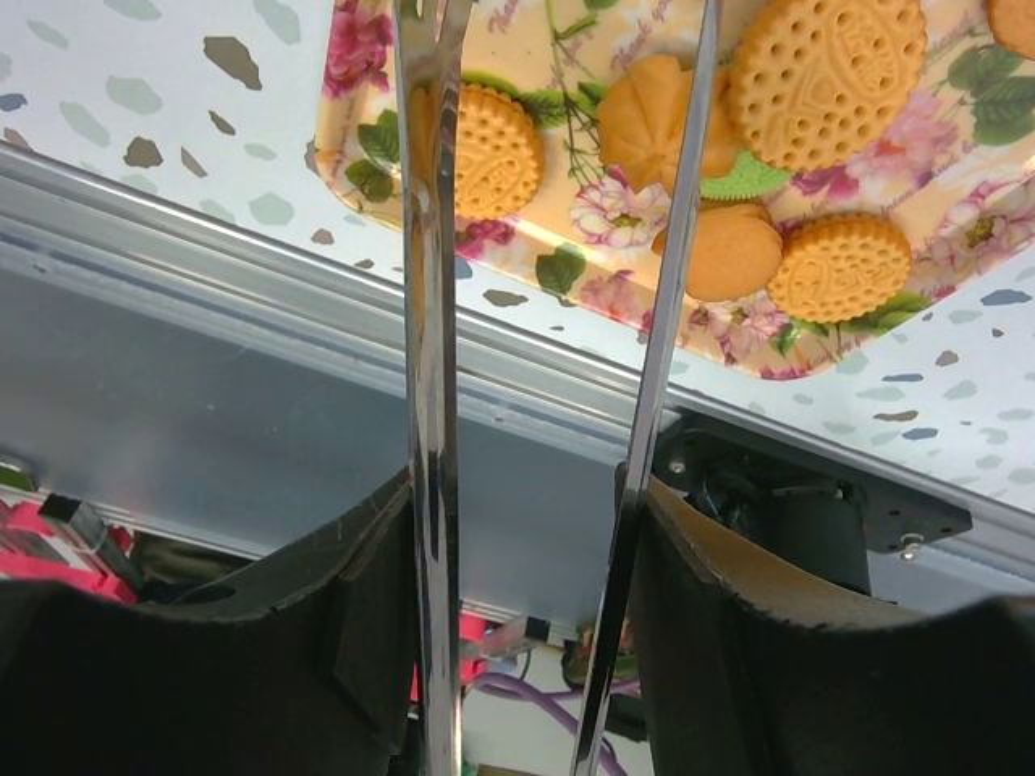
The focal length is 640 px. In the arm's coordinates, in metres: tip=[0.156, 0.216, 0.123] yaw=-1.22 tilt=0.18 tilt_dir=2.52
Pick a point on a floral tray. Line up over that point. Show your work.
Floral tray: at (950, 170)
Spot straight below the gripper: (577, 169)
Gap right in the picture ~ 0.114 m
Gap up in the picture ~ 0.014 m
Picture right, in the arm's axes = (cos(yaw), sin(yaw)) = (cos(-1.22), sin(-1.22)) = (0.344, -0.939)
Picture up, in the arm's axes = (-sin(yaw), cos(yaw)) = (0.939, 0.344)
Move = gap right * picture right + gap up * picture up = 0.114 * (0.344, -0.939) + 0.014 * (0.939, 0.344) = (0.052, -0.102) m
Goal = tip + move = (0.156, 0.216) + (0.052, -0.102) = (0.208, 0.114) m
Length of the move = sqrt(0.052**2 + (-0.102)**2) = 0.114 m
Lined up before moving (within 0.02 m)? 0.114 >= 0.02, so no
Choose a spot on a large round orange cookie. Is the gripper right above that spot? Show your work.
Large round orange cookie: at (497, 141)
Spot straight below the gripper: (577, 169)
Gap right in the picture ~ -0.025 m
Gap up in the picture ~ 0.016 m
Picture right, in the arm's axes = (cos(yaw), sin(yaw)) = (cos(-1.22), sin(-1.22)) = (0.344, -0.939)
Picture up, in the arm's axes = (-sin(yaw), cos(yaw)) = (0.939, 0.344)
Move = gap right * picture right + gap up * picture up = -0.025 * (0.344, -0.939) + 0.016 * (0.939, 0.344) = (0.006, 0.029) m
Goal = tip + move = (0.156, 0.216) + (0.006, 0.029) = (0.162, 0.245) m
Length of the move = sqrt(0.006**2 + 0.029**2) = 0.030 m
Lined up (within 0.02 m)? 0.030 >= 0.02, so no
